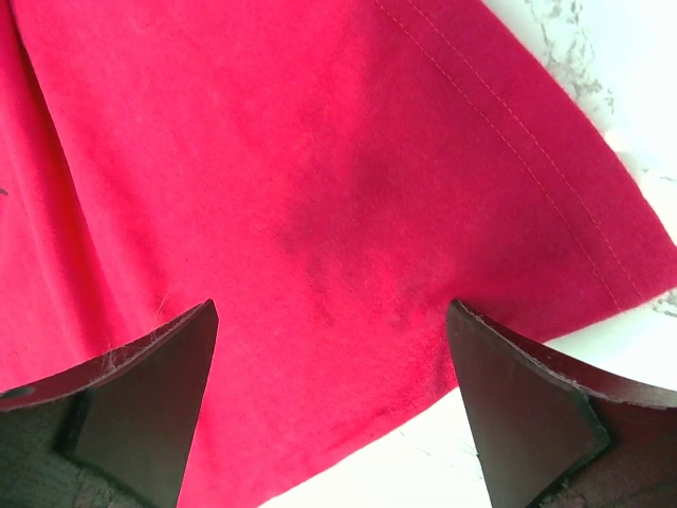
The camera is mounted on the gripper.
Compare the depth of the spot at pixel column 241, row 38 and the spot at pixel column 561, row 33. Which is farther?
the spot at pixel column 241, row 38
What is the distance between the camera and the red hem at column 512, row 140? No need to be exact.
5 inches
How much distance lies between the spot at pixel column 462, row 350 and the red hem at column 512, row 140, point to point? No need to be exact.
3 inches
